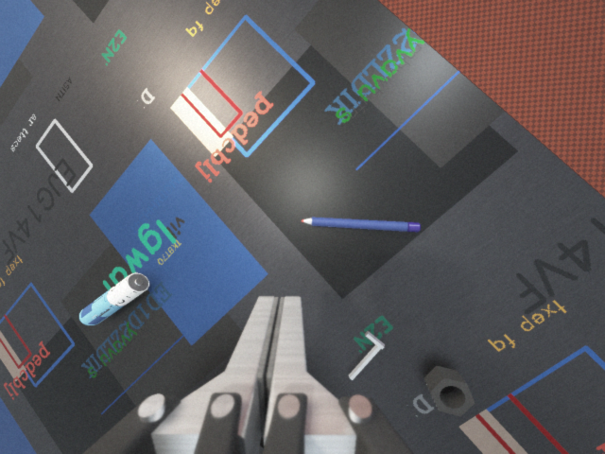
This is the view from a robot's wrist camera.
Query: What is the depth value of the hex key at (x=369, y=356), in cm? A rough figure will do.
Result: 17 centimeters.
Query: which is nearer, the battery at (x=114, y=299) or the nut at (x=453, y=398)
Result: The nut.
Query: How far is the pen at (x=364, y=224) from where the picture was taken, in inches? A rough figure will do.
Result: 7 inches.
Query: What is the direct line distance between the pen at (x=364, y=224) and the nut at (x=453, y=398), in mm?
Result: 149 millimeters.
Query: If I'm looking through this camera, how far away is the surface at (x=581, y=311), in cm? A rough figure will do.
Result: 15 centimeters.
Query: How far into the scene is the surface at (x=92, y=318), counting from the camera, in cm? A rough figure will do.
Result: 21 centimeters.
